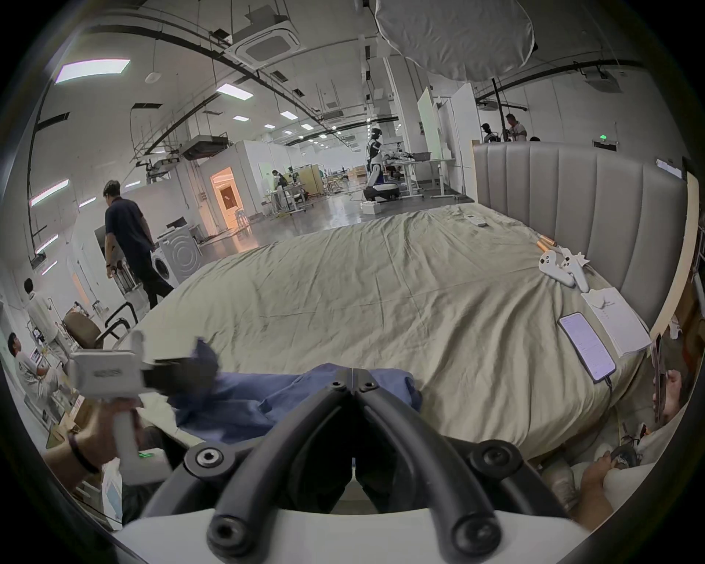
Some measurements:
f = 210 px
Checking pixel (x=435, y=160) against pixel (x=293, y=124), the one with less depth is pixel (x=435, y=160).
The distance from pixel (x=435, y=160) to pixel (x=440, y=155) is 15 cm.
The Euclidean distance from pixel (x=293, y=124) to pixel (x=425, y=398) measures 858 cm.
The picture puts pixel (x=425, y=398) at a depth of 27 cm.
Measured from the camera, pixel (x=339, y=228) is 112 cm away.
The camera sees pixel (x=308, y=272) at a depth of 73 cm.
Of pixel (x=440, y=155) and pixel (x=251, y=230), the one sitting further away is pixel (x=251, y=230).
